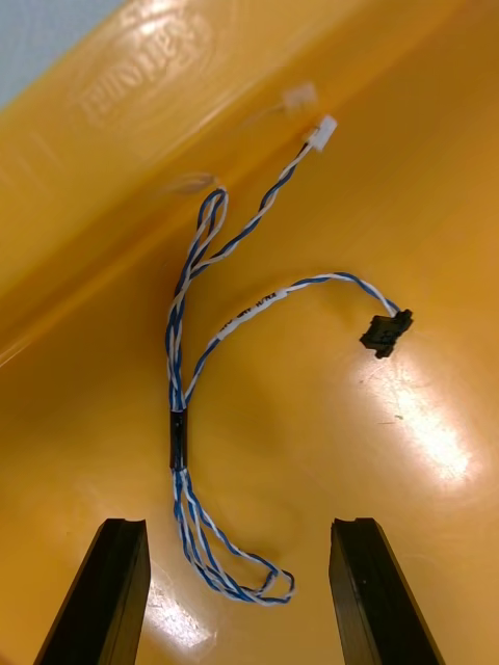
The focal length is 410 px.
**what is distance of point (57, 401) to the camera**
Estimated at 4.9 in.

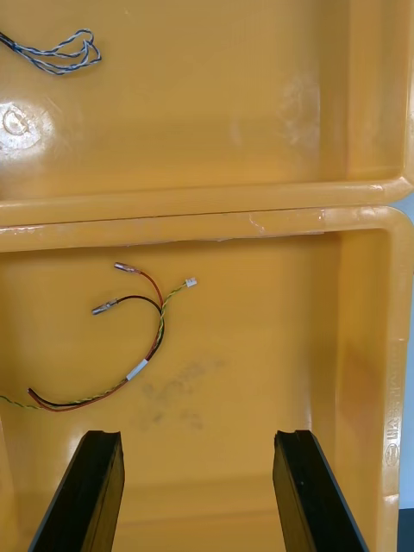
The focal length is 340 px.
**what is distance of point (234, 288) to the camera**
Estimated at 11.2 in.

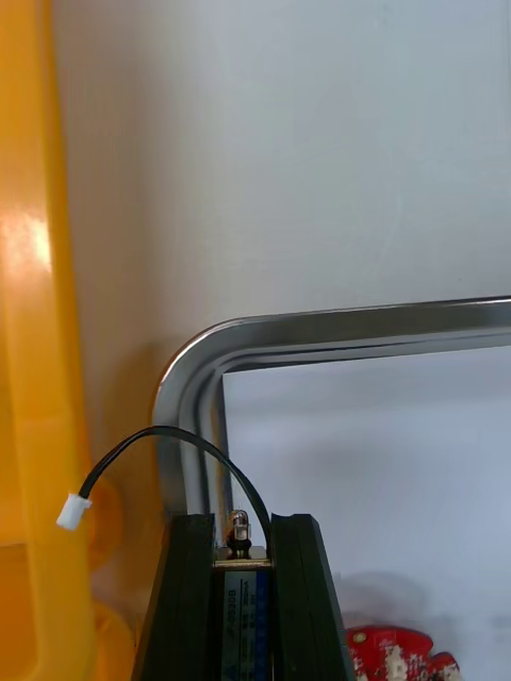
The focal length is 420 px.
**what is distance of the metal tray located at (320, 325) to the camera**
Estimated at 6.1 in.

